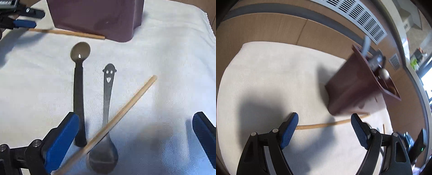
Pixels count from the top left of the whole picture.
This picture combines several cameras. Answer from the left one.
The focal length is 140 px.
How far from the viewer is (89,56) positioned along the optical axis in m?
0.205

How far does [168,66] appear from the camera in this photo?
0.171m

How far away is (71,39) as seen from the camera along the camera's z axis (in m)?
0.235

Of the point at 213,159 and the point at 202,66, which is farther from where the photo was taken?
the point at 202,66

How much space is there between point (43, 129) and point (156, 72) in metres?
0.157

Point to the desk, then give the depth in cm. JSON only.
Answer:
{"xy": [171, 54], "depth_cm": 18.2}

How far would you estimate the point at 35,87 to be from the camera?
0.597 feet

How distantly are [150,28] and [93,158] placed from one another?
22.9 centimetres

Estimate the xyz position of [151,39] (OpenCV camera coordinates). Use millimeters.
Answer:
(70, -78, 211)

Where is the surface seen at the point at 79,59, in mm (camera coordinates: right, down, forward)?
(-43, -40, 201)

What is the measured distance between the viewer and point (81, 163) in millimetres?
123

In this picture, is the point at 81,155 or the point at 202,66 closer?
the point at 81,155

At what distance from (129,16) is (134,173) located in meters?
0.193

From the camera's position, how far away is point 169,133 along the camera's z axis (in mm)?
124

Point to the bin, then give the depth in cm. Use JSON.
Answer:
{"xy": [95, 10], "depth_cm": 18.5}

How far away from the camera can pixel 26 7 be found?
182 millimetres

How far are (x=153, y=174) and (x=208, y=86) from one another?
0.415 feet

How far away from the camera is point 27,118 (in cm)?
15.7

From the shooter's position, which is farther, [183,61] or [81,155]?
[183,61]
